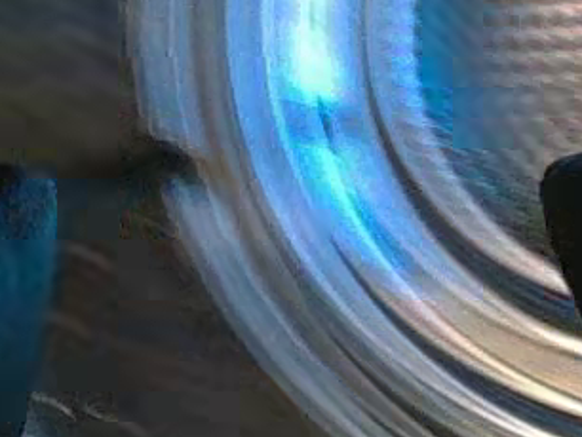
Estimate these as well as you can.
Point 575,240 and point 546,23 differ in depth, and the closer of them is point 575,240.
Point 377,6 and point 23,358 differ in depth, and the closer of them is point 23,358.
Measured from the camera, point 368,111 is 18.5 in away.
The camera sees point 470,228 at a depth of 18.4 in.
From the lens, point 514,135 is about 17.6 in away.
